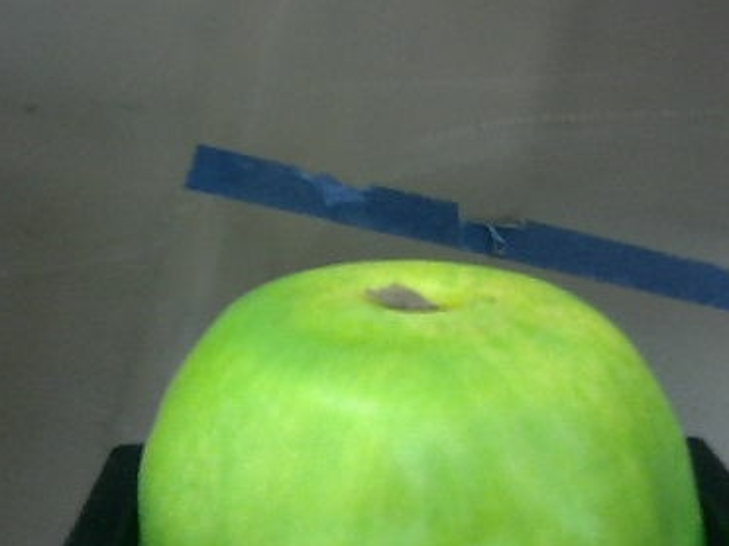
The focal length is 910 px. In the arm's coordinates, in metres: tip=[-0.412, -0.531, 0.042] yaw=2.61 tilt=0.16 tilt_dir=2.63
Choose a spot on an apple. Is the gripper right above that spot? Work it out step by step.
Apple: pixel (386, 435)
Spot straight below the gripper: (402, 469)
Error right in the picture ≈ -0.009 m
Error up in the picture ≈ 0.020 m
Picture right, in the arm's axes = (cos(yaw), sin(yaw)) = (cos(2.61), sin(2.61)) = (-0.862, 0.507)
Picture up, in the arm's axes = (-sin(yaw), cos(yaw)) = (-0.507, -0.862)
Move = error right × picture right + error up × picture up = -0.009 × (-0.862, 0.507) + 0.020 × (-0.507, -0.862) = (-0.002, -0.022) m
Goal = tip + move = (-0.412, -0.531) + (-0.002, -0.022) = (-0.414, -0.553) m
Distance to move = √((-0.002)² + (-0.022)²) = 0.022 m
Lined up (within 0.02 m)? 0.022 ≥ 0.02, so no
